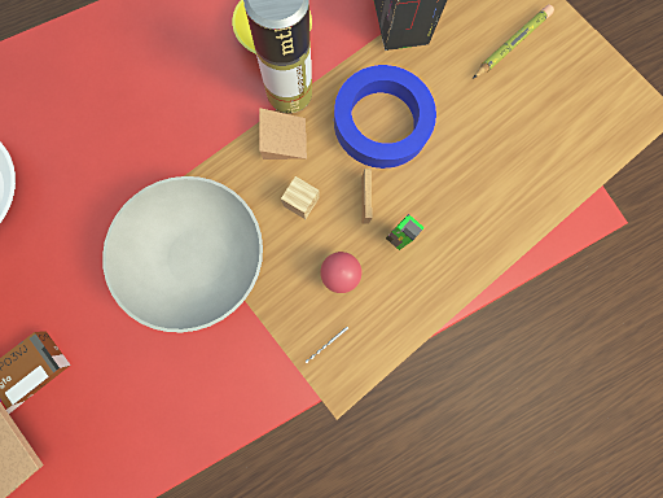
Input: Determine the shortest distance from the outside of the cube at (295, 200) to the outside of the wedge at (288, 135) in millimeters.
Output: 32
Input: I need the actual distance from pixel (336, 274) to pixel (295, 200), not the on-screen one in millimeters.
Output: 89
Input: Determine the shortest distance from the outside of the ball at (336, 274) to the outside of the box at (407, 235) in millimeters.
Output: 43
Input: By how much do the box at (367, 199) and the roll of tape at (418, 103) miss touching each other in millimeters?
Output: 14
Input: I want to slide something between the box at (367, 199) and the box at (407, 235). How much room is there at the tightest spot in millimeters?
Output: 25
